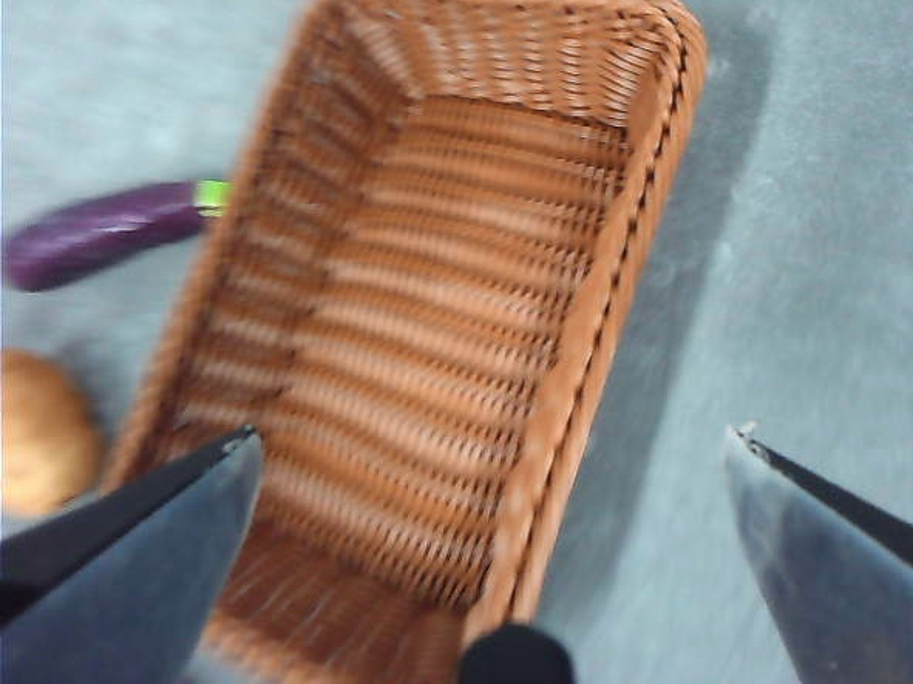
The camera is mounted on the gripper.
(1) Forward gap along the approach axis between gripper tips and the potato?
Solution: 18.3 centimeters
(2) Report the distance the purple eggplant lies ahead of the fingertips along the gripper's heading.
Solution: 24.8 centimeters
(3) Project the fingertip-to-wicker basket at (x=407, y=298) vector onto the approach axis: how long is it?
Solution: 20.0 centimeters
